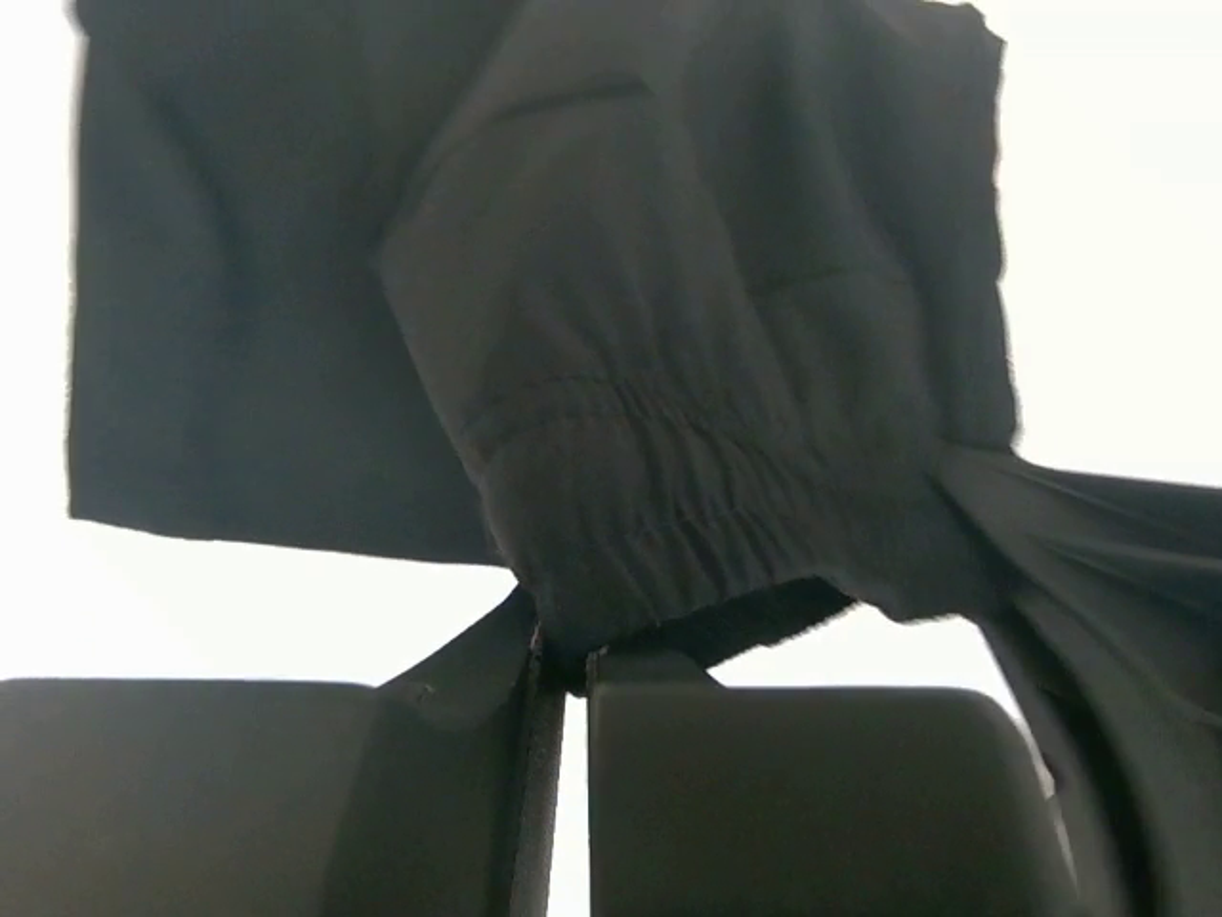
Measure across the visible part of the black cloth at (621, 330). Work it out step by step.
Physical size ≈ 26.4 cm
Opposite edges: (75, 330), (1003, 330)
Size in pixels = 1003 - 75 = 928 px
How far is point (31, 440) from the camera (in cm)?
23.4
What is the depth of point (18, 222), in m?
0.221
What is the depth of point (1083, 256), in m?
0.354
